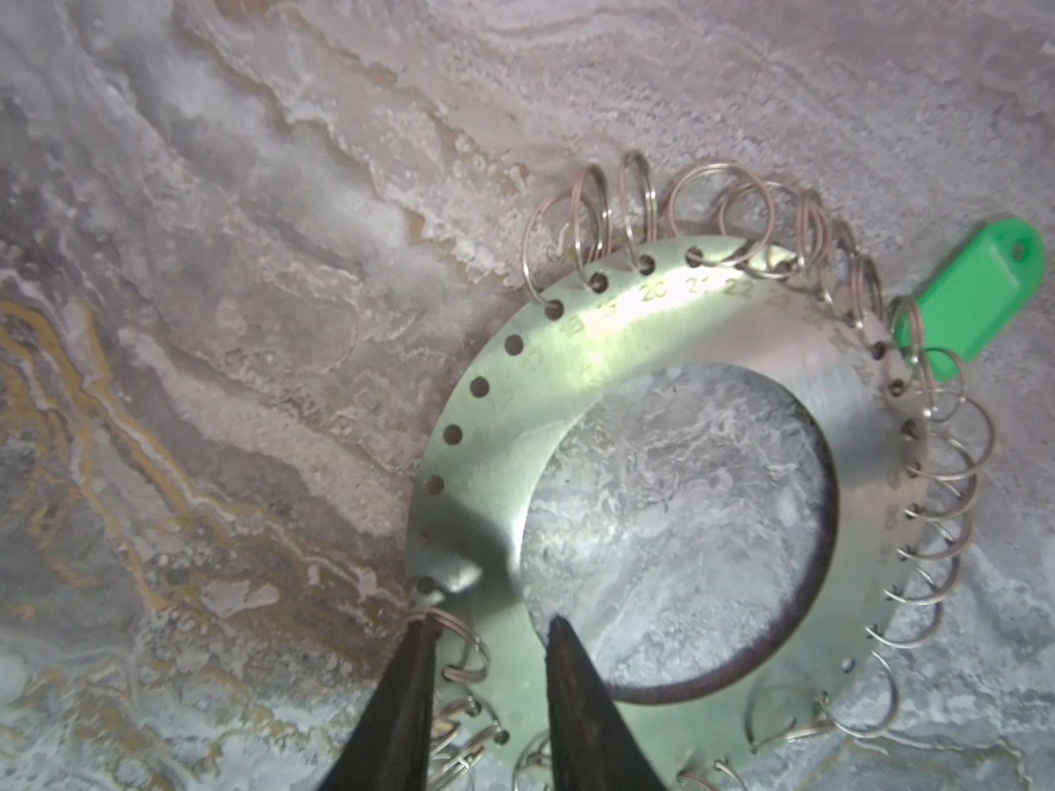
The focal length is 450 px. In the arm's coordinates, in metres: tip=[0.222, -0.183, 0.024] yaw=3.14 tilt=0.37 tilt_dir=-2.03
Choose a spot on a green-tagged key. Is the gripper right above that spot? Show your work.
Green-tagged key: at (991, 278)
Where the gripper would land: (477, 603)
Error right in the image ≈ 0.139 m
Error up in the image ≈ 0.073 m
Image right, in the arm's axes = (cos(yaw), sin(yaw)) = (cos(3.14), sin(3.14)) = (-1.000, 0.002)
Image up, in the arm's axes = (-sin(yaw), cos(yaw)) = (-0.002, -1.000)
Move = error right × image right + error up × image up = 0.139 × (-1.000, 0.002) + 0.073 × (-0.002, -1.000) = (-0.139, -0.073) m
Goal = tip + move = (0.222, -0.183) + (-0.139, -0.073) = (0.083, -0.256) m
Length of the move = √((-0.139)² + (-0.073)²) = 0.157 m
Lined up (within 0.02 m)? 0.157 ≥ 0.02, so no
